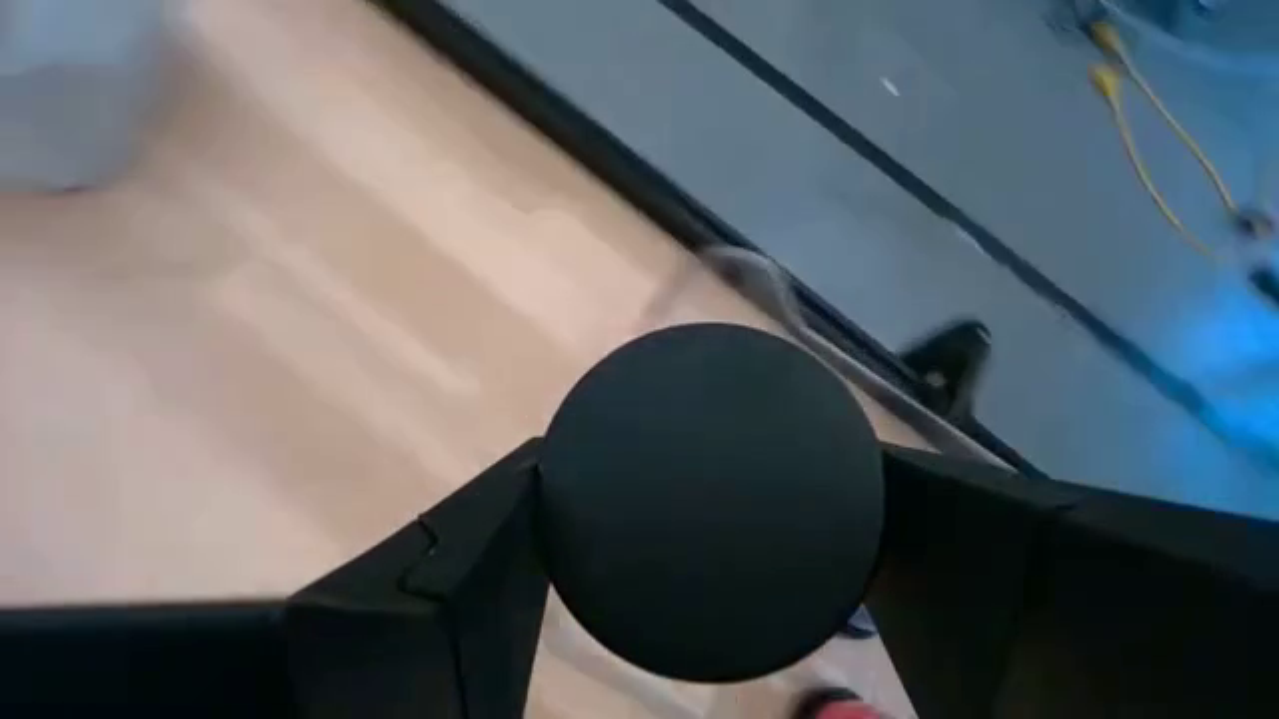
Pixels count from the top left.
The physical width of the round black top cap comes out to 0.045 m.
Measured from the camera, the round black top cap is 0.086 m away.
